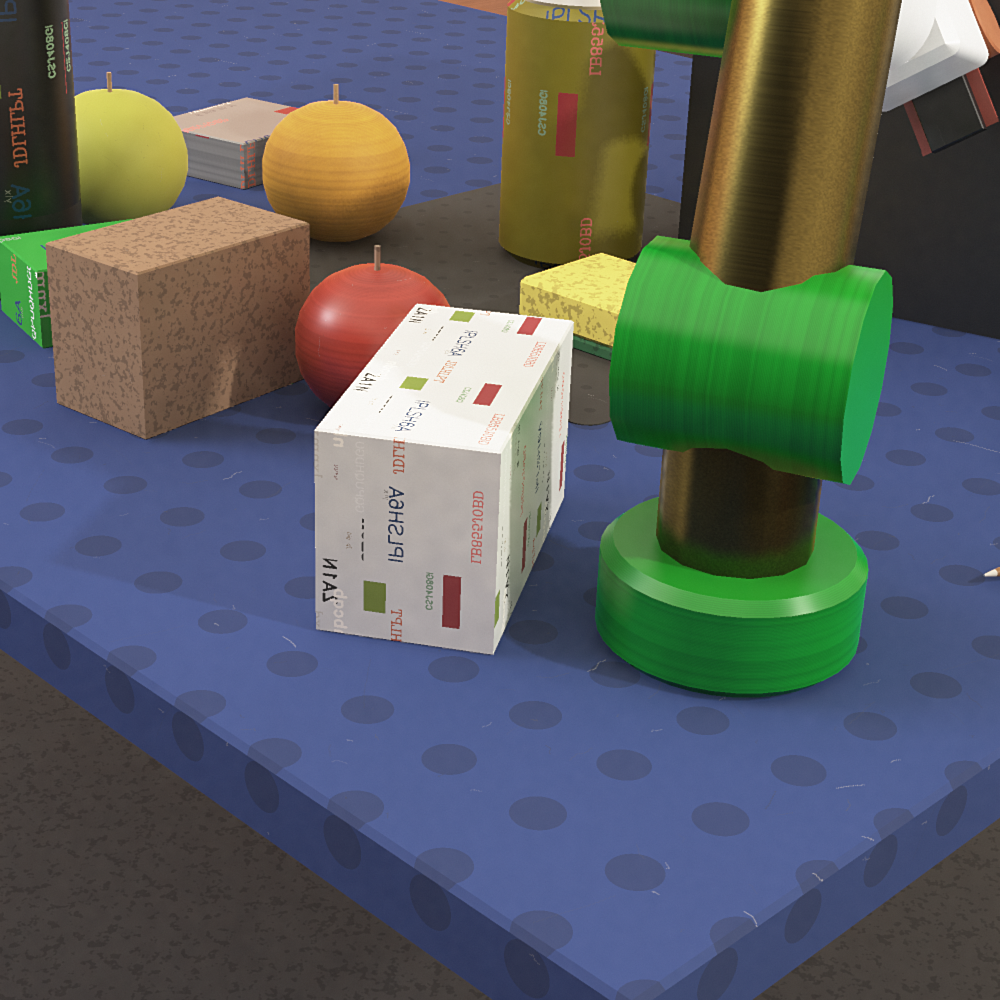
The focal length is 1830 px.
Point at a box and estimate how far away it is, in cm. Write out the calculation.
Pixel: (177, 313)
Edge pixels: (53, 352), (309, 283)
Apparent size = sqrt((309 - 53)**2 + (352 - 283)**2) = 265 px
Actual size ~ 11.2 cm
Distance from the camera = focal length * actual size / apparent size = 1830 * 11.2 / 265 = 77.3 cm
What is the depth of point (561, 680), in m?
0.586
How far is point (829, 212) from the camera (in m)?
0.546
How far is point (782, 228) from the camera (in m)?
0.543
